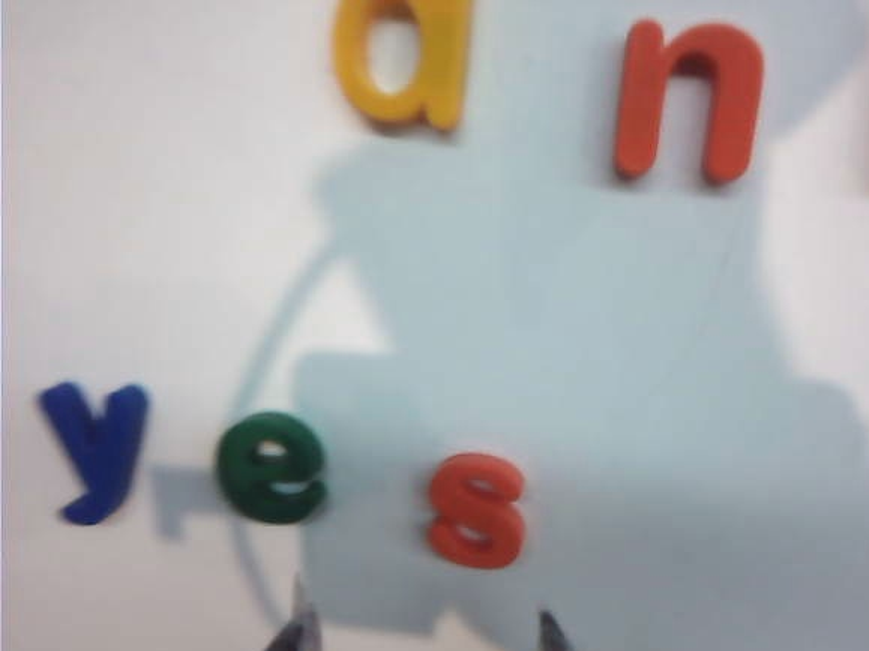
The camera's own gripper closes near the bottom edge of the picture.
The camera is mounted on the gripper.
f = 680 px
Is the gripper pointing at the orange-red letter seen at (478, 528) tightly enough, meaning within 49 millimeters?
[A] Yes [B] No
A
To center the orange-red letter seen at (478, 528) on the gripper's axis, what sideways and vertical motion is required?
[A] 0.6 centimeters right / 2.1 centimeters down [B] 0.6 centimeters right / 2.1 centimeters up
A
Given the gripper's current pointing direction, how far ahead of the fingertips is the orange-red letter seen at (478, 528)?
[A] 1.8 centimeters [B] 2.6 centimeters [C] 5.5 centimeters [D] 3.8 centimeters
D
